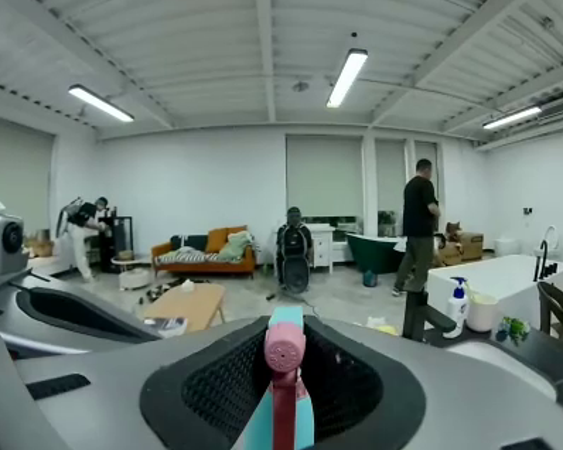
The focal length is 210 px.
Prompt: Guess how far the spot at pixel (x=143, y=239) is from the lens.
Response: That's 12.3 feet.

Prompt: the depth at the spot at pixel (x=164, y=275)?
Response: Its depth is about 10.8 feet.

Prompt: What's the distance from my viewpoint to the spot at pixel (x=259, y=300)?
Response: Around 8.5 feet.

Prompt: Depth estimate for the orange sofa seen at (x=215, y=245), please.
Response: 11.7 feet or so.

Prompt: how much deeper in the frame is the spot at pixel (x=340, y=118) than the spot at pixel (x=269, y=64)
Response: Roughly 5.4 feet farther from the camera.

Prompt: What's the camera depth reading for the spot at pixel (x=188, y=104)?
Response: Depth: 10.1 feet.

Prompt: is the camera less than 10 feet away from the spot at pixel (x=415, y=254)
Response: yes

